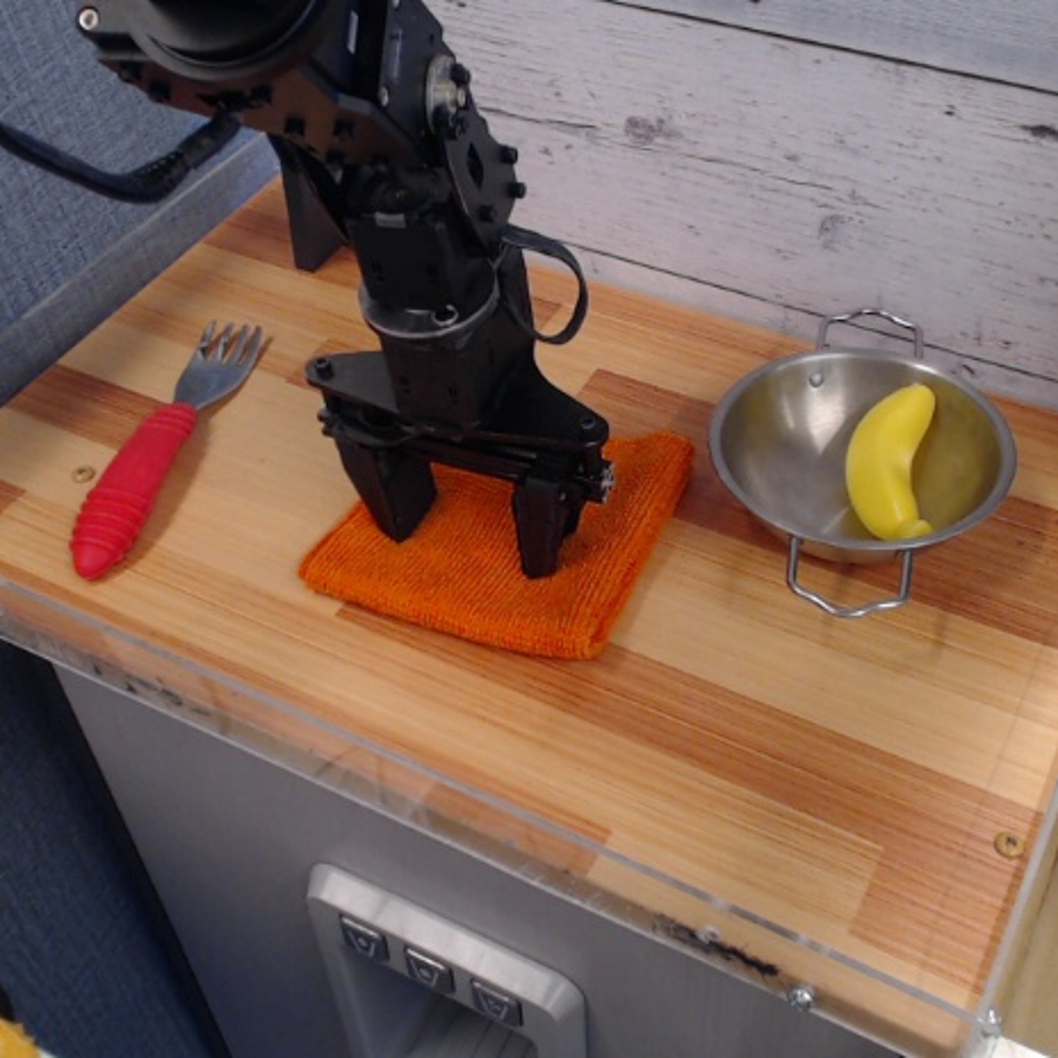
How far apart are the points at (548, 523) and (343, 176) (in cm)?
12.1
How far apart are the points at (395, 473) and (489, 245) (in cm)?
10.7
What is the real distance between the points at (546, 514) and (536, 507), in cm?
0.4
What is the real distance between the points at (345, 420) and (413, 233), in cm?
9.7
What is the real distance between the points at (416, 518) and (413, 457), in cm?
3.7
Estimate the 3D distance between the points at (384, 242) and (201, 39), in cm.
11.2
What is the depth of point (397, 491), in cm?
46.7
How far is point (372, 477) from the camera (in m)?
0.454
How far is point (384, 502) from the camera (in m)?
0.463
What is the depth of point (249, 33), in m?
0.264
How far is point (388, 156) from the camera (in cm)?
33.4
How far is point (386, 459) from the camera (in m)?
0.450
